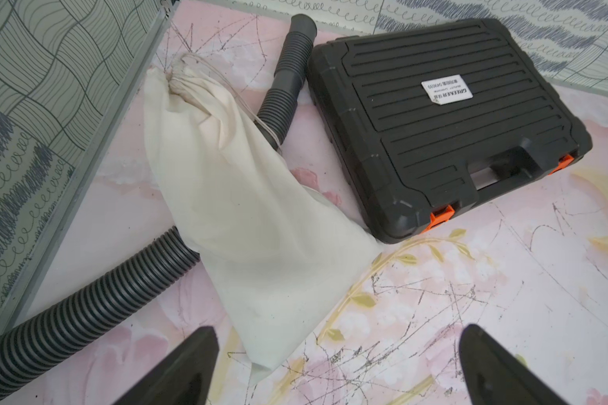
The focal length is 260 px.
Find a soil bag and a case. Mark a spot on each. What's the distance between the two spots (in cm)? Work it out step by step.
Soil bag: pixel (227, 190), depth: about 23.4 cm
Case: pixel (434, 125), depth: about 34.6 cm
Difference in the image plane: about 23.9 cm
Depth difference = 34.6 - 23.4 = 11.2 cm
Total distance = sqrt(difference in the image plane^2 + depth difference^2) = sqrt(23.9^2 + 11.2^2) = 26.4 cm
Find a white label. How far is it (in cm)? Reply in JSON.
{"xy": [447, 90], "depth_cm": 37.5}
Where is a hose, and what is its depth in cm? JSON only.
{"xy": [89, 304], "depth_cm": 24.0}
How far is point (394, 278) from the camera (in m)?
0.34
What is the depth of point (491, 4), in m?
0.47
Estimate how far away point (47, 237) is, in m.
0.33
